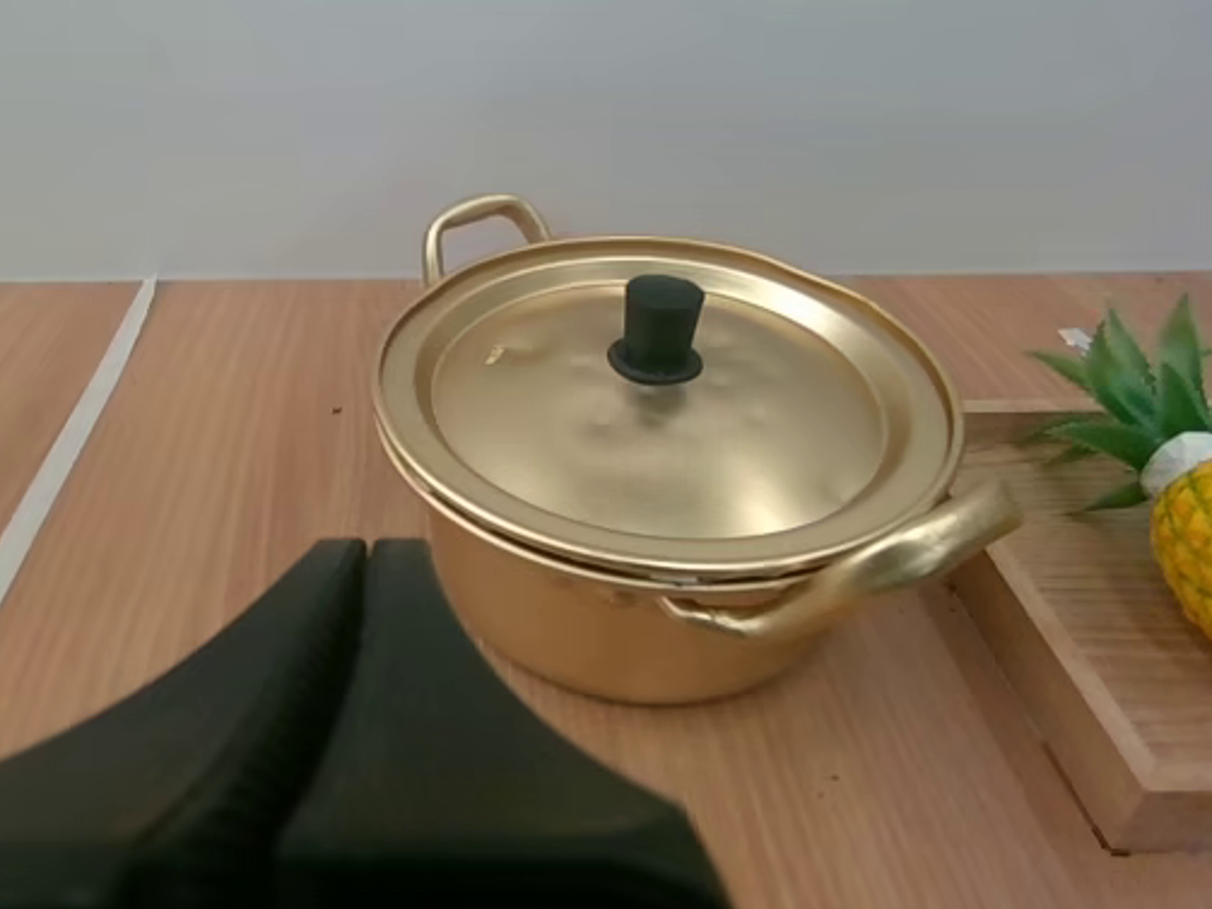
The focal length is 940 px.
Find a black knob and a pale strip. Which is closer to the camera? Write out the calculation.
Black knob: at (661, 331), depth ≈ 26.6 cm
Pale strip: at (25, 529), depth ≈ 33.2 cm
Compare the depths: 26.6 < 33.2
Answer: black knob
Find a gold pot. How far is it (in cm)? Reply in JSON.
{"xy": [673, 495], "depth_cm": 23.9}
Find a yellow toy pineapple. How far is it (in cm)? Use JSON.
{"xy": [1179, 495], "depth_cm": 27.5}
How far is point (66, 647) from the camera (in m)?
0.288
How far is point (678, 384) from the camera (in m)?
0.270
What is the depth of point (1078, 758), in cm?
24.4
